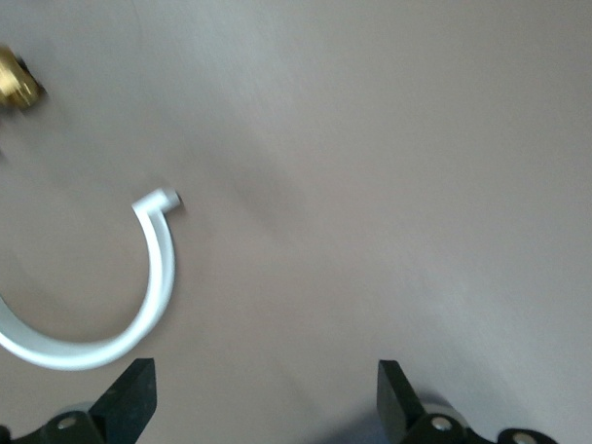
For a grab at the centre of this view, which way should the robot correct to get the brass valve at (5, 83), right or left?
=> Left.
Viewing this photo on a small screen that starts at the top and scrolls down, which of the brass valve at (5, 83) or the white curved clamp at (26, 343) comes into view last?
=> The white curved clamp.
